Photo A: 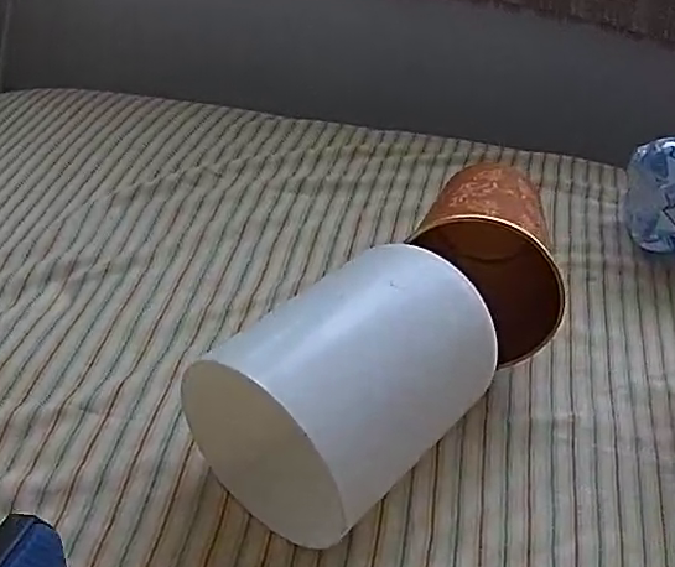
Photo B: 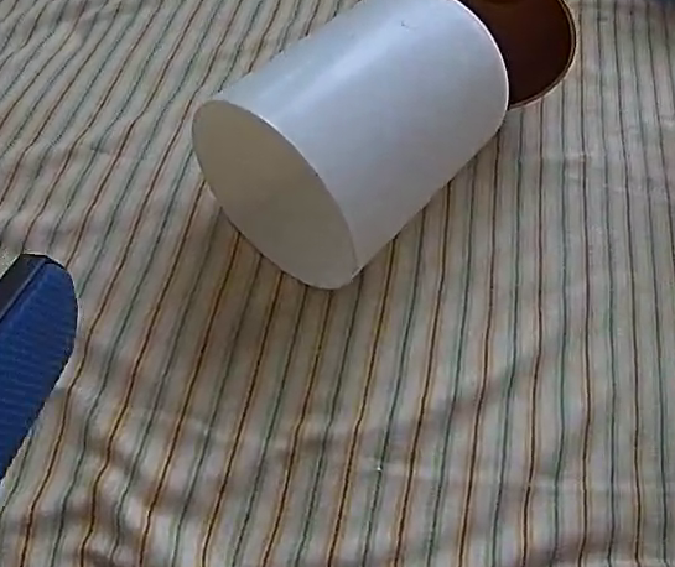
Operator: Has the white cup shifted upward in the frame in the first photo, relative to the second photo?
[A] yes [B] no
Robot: B
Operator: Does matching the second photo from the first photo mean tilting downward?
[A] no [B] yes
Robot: B
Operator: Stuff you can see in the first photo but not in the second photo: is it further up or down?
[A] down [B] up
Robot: B
